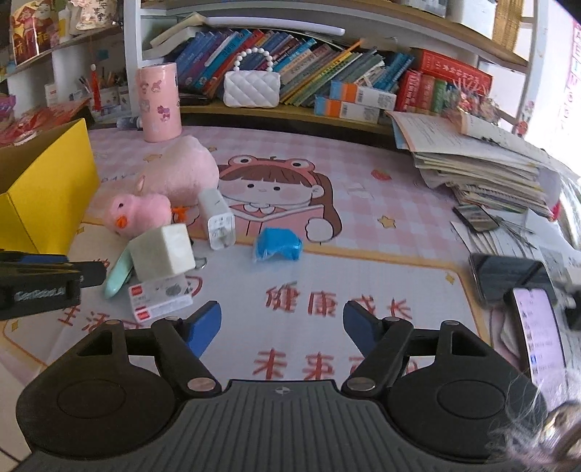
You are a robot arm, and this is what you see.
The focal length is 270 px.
The spot at (324, 73) is at a depth of 526 mm.
The camera depth at the spot at (120, 394) is 47 mm.
Looking through the camera, the spot at (230, 174) is about 395 mm away.
The distance separating the spot at (230, 174) and the spot at (446, 303) is roughly 337 mm.
In this image, the depth of the spot at (382, 80) is roughly 516 mm.
